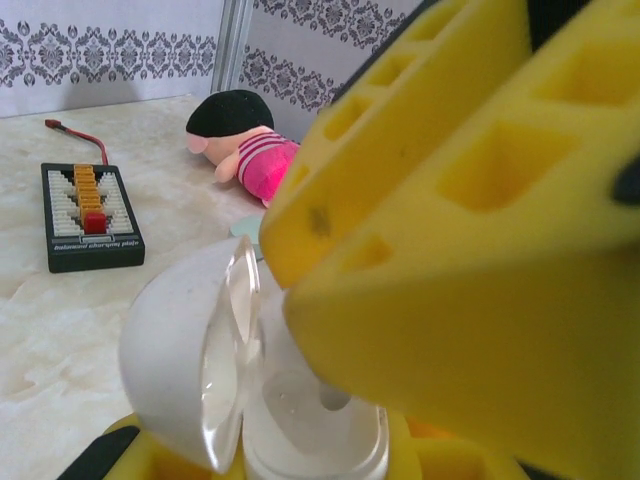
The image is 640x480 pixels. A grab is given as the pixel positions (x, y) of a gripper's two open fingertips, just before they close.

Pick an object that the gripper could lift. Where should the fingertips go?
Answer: [[29, 214], [141, 212]]

